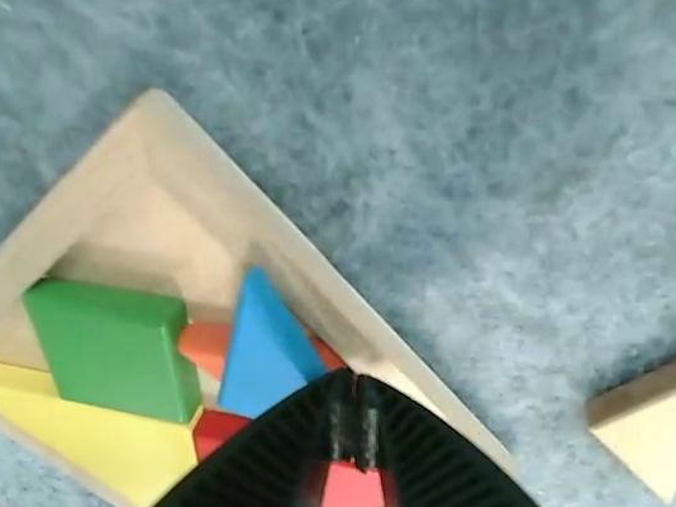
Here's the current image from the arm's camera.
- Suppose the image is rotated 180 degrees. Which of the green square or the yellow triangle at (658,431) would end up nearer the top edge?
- The yellow triangle
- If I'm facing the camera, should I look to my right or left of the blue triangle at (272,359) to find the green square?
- Right
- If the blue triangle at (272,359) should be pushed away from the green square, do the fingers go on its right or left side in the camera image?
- Left
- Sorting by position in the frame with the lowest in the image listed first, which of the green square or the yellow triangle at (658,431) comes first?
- The yellow triangle
